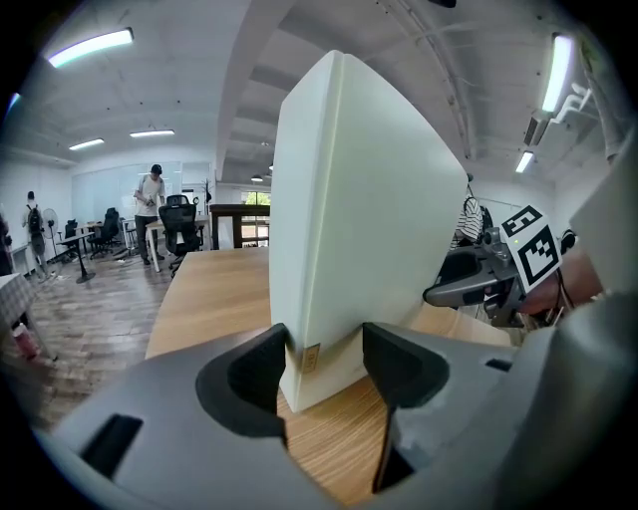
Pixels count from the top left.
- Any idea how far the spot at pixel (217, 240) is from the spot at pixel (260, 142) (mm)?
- Around 5631 mm.
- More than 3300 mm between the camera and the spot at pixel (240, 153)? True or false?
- True.
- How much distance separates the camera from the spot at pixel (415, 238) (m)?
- Around 0.103 m.
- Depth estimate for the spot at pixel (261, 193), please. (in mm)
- Around 6368 mm.
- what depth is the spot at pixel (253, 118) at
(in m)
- Around 3.123 m.
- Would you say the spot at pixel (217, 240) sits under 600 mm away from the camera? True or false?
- False.
